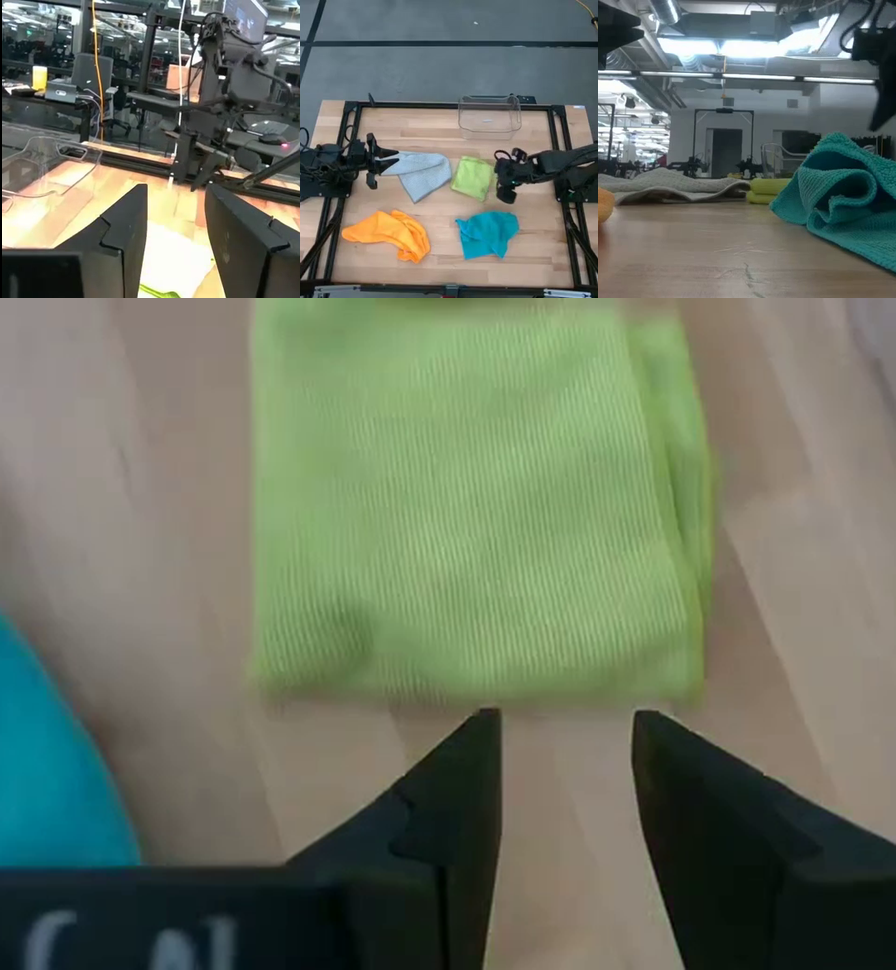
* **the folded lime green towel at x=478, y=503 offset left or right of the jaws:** left by 2.7cm
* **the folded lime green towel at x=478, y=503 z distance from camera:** 21.6cm
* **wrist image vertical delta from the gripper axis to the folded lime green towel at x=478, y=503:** up by 2.3cm
